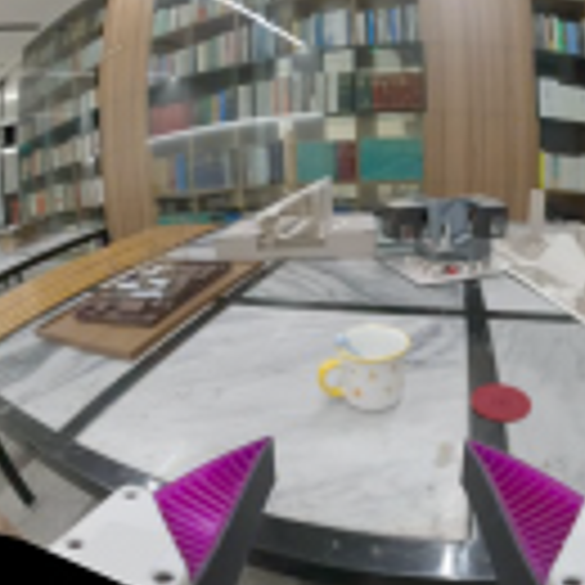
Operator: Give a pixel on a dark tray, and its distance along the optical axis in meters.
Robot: (146, 299), 0.90 meters
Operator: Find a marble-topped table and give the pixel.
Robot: (272, 425)
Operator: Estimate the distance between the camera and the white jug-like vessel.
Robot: ~0.49 meters
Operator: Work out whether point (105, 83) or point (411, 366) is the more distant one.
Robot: point (105, 83)
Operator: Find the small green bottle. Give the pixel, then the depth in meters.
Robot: not in frame
